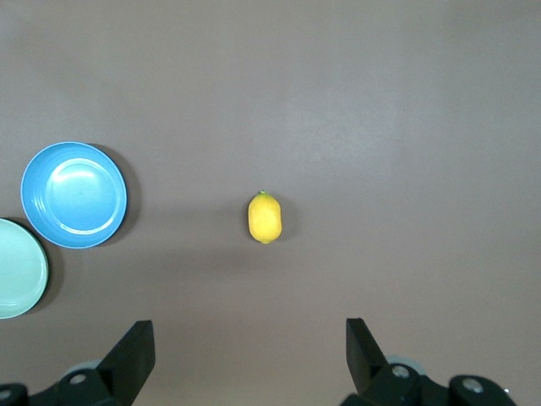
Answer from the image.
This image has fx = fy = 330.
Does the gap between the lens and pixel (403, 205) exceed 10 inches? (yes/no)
yes
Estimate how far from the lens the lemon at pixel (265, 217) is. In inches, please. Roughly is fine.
about 21 inches
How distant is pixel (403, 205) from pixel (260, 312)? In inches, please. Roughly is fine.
about 13 inches
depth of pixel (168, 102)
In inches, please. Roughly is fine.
about 23 inches
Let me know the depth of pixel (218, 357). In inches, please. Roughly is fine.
about 25 inches
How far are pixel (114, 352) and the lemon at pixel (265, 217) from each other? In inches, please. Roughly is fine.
about 17 inches
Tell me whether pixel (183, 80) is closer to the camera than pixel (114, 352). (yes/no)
no
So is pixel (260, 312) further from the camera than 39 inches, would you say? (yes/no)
no
